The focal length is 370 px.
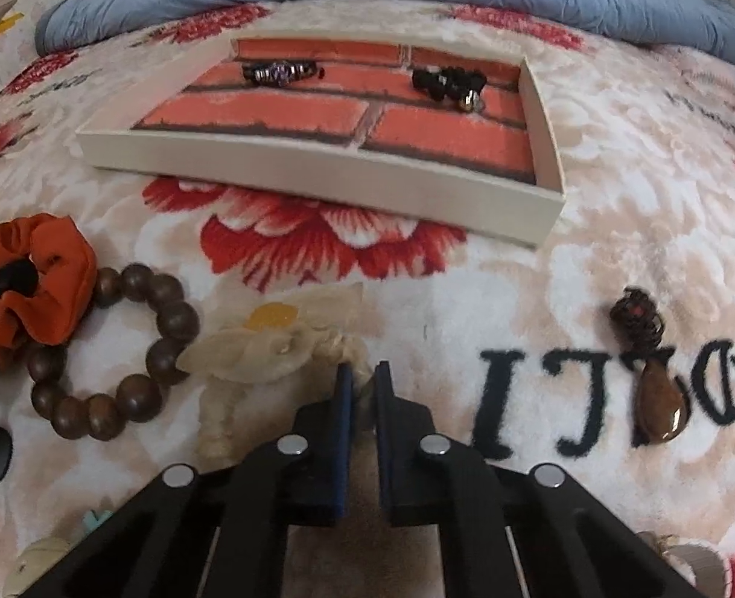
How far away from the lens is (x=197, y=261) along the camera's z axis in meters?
0.176

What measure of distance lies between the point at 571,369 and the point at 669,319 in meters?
0.077

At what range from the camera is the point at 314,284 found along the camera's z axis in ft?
0.547

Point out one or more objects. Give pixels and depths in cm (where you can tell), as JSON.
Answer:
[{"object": "brown bead bracelet", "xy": [118, 350]}, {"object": "cream flower scrunchie", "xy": [269, 344], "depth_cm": 11.3}, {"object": "dark beaded bracelet", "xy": [278, 72]}, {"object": "white tray", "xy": [311, 175], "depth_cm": 18.3}, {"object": "brown teardrop pendant", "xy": [655, 392], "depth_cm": 12.3}]

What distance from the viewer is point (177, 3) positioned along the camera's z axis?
558mm

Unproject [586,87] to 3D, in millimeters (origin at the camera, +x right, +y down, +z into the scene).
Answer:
(244, -228, 308)

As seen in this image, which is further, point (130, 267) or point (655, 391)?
point (130, 267)

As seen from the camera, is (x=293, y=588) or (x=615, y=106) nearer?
(x=293, y=588)

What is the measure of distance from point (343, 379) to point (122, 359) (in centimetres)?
11.0

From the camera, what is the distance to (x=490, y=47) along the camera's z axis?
1.249ft

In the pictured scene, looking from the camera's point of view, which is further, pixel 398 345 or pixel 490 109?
pixel 490 109

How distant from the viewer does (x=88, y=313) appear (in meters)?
0.154

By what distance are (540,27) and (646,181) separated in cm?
49.6

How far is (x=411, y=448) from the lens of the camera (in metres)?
0.079

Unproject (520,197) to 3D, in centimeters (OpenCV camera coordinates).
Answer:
(7.2, -4.7, 16.0)

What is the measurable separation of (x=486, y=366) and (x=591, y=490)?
0.068 metres

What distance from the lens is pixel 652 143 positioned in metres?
0.251

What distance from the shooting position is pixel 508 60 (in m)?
0.293
